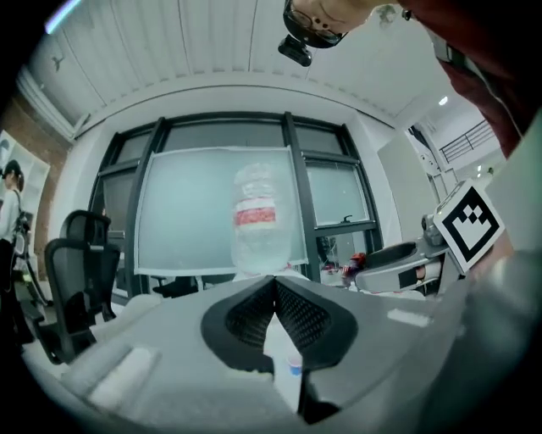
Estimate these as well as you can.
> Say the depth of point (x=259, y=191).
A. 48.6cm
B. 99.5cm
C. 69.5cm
A
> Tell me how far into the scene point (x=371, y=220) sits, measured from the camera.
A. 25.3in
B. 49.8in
B
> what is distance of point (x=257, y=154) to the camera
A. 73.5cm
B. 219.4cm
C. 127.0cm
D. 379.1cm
C
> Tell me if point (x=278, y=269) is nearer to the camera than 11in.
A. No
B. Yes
A
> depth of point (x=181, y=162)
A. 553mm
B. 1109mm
B
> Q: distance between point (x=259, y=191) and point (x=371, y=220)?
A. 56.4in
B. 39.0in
A
